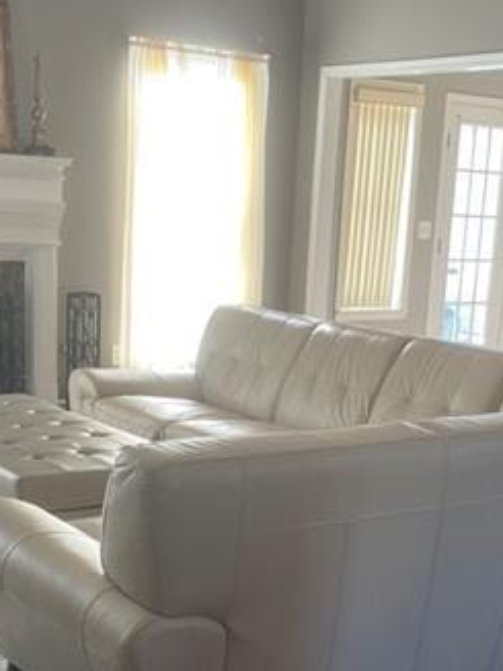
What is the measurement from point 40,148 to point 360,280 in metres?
2.64

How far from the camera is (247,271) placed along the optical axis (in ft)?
25.4

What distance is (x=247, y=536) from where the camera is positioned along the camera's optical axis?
226 centimetres

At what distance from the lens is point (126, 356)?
728 cm

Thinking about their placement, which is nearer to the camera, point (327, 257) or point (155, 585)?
point (155, 585)

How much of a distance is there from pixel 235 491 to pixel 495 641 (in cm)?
102

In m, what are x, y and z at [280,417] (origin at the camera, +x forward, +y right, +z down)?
(4.88, 0.12, 0.35)

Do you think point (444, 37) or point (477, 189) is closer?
point (444, 37)

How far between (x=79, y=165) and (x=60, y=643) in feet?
16.2

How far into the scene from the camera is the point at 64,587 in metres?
2.40

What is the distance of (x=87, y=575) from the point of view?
2383mm

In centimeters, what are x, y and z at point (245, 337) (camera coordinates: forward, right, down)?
(533, -3, 2)

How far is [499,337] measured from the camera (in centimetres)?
949

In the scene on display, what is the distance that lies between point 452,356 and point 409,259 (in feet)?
14.6

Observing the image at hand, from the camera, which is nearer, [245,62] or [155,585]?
[155,585]

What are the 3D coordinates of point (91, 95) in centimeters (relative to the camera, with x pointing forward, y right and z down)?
(706, -95, -140)

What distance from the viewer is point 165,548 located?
7.13ft

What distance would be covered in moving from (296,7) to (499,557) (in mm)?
5772

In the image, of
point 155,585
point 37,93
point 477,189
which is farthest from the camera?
point 477,189

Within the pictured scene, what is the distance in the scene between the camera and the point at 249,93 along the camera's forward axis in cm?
766

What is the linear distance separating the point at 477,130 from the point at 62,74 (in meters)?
3.49

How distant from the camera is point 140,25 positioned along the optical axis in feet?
23.7

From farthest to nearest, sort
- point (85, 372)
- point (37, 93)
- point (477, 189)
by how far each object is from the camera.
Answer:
1. point (477, 189)
2. point (37, 93)
3. point (85, 372)
